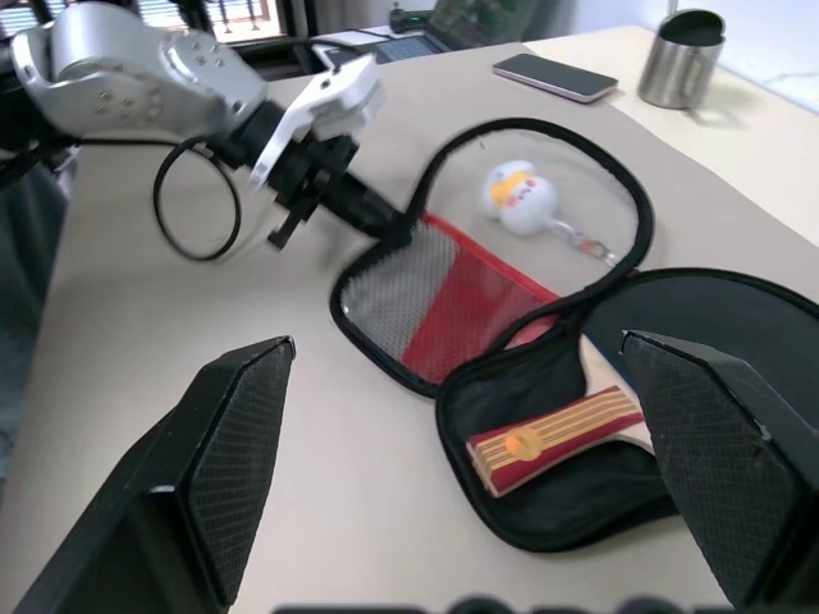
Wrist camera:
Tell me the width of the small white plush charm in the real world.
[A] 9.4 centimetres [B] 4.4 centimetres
[B]
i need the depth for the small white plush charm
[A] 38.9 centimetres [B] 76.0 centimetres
[A]
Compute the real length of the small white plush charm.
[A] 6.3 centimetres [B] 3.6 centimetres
[A]
